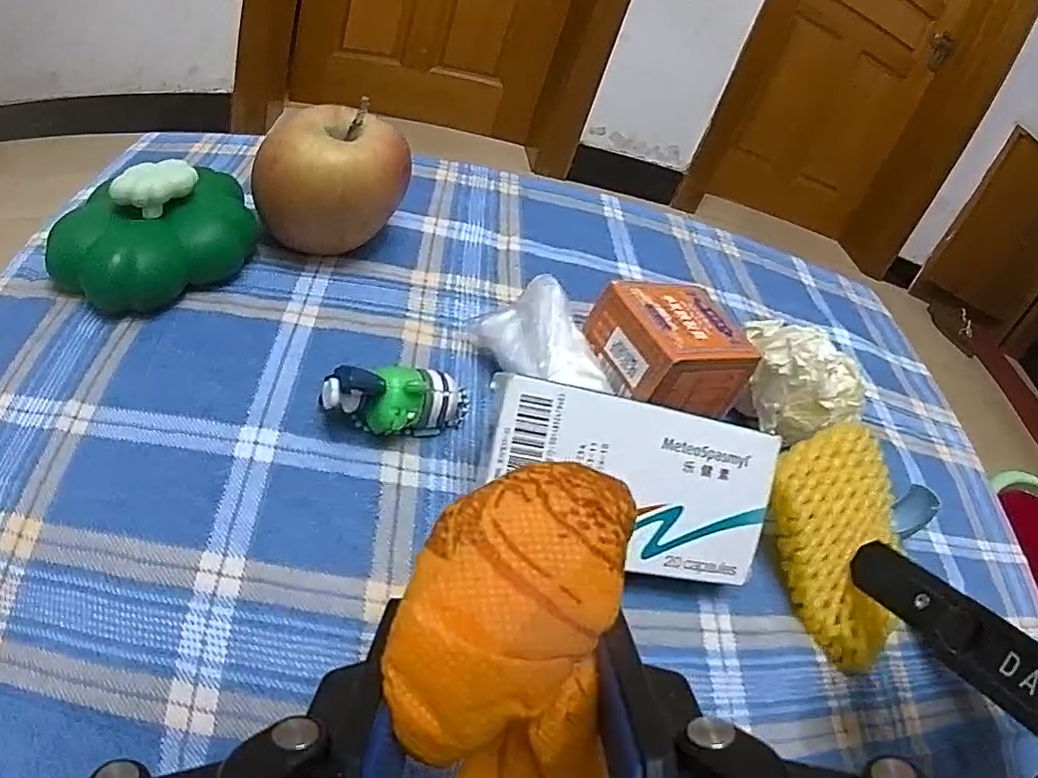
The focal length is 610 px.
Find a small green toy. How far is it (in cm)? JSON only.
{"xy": [394, 399], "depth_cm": 18.4}
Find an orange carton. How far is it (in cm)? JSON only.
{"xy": [667, 347], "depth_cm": 19.3}
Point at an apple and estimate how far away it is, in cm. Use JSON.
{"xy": [333, 179], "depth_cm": 21.4}
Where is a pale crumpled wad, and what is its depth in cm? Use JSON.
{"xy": [804, 380], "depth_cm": 21.7}
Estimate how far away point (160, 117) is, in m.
1.31
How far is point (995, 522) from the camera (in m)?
0.27
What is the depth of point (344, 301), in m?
0.23
